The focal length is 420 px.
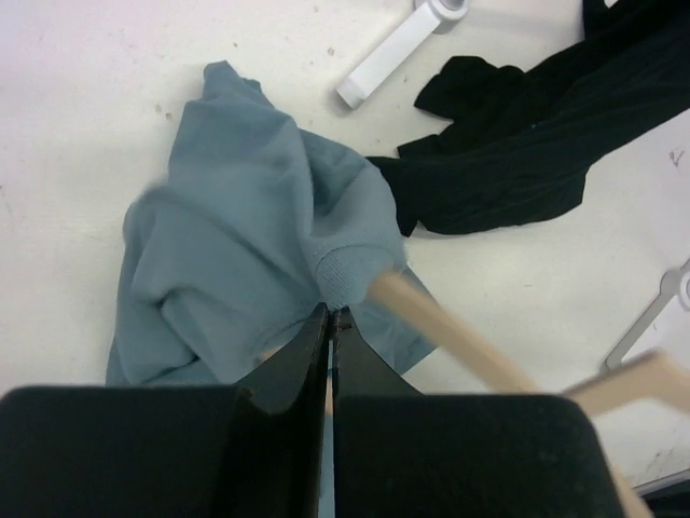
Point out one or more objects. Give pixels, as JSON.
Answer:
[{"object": "hanger", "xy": [453, 329]}, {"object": "t-shirt", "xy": [249, 227]}]

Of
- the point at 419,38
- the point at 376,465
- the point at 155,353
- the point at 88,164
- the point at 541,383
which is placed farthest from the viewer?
the point at 541,383

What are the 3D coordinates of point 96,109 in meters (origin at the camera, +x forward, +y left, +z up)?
(0.363, 0.223, 0.133)

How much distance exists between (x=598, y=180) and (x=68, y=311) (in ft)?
2.071

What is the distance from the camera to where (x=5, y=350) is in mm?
328

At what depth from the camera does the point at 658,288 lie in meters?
0.591

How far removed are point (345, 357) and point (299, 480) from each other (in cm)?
3.4

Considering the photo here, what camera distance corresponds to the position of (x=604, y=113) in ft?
0.787

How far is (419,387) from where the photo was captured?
0.451 m

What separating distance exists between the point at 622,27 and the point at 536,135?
344 mm

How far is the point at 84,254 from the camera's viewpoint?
35.2 cm

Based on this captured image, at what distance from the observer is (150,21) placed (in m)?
0.384

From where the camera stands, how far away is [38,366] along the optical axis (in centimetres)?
33.5

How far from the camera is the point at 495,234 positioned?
500 mm

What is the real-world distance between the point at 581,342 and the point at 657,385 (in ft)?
1.332

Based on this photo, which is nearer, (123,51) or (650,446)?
(123,51)

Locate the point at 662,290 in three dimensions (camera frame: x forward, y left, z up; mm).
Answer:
(589, -441, -40)
